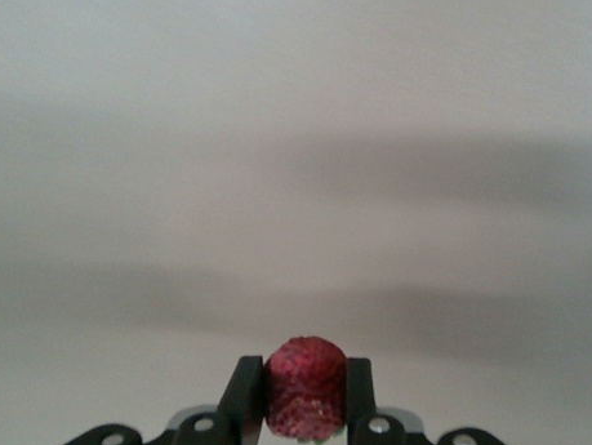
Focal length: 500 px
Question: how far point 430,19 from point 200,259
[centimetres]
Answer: Close to 15.9 cm.

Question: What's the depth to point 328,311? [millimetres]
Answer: It's 259 mm away.

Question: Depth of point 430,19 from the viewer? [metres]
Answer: 0.214 m, roughly.

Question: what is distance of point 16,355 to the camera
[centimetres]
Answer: 28.6 cm or so.

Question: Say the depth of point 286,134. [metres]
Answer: Depth: 0.236 m.

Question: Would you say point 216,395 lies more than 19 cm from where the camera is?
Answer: yep

